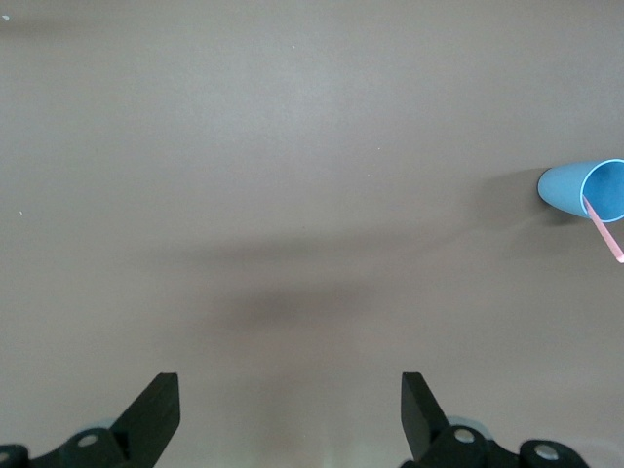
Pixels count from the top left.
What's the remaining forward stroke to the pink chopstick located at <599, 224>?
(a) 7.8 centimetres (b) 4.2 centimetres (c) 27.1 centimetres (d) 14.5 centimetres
c
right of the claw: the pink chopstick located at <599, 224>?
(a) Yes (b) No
a
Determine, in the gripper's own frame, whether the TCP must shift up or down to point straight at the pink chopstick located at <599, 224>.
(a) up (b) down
a
